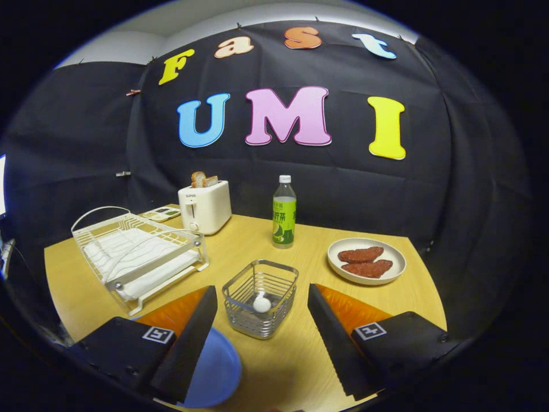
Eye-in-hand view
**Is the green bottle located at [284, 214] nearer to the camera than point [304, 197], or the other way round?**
green bottle located at [284, 214]

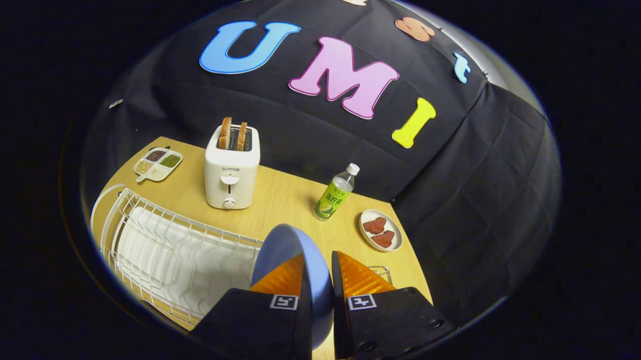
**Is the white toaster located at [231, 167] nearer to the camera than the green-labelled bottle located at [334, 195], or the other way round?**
white toaster

